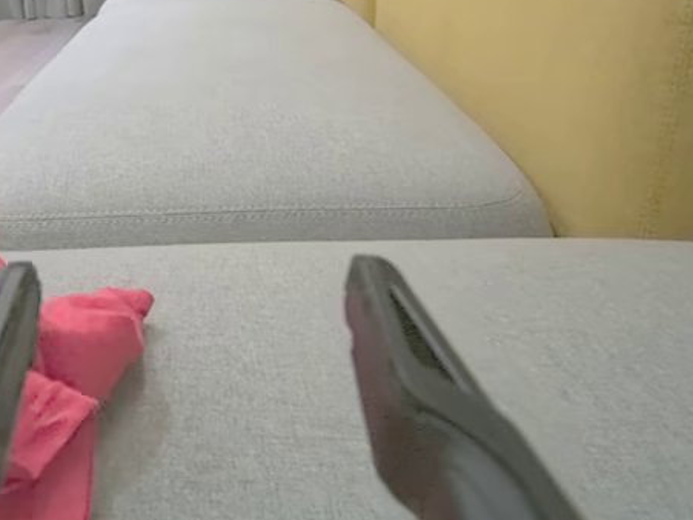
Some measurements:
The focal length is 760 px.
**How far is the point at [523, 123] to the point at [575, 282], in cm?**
37.9

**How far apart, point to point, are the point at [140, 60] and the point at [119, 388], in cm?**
73.7

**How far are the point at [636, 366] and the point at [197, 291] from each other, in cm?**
20.9

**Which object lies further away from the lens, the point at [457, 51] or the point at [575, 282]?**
point at [457, 51]

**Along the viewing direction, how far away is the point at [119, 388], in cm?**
31.3

